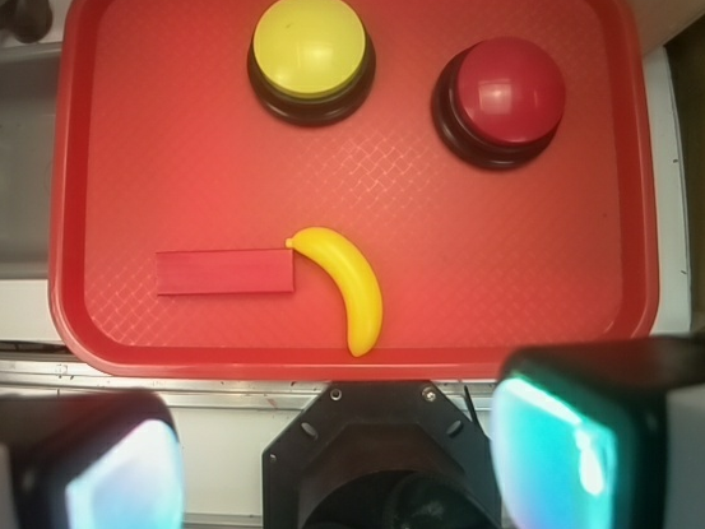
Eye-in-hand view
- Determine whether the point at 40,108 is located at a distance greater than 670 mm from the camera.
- no
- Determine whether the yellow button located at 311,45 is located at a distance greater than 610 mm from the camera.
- no
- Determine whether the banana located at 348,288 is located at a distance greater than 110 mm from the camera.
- yes
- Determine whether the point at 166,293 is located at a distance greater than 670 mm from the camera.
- no
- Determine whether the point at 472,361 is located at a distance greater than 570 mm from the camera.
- no
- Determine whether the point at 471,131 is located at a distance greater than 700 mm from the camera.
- no
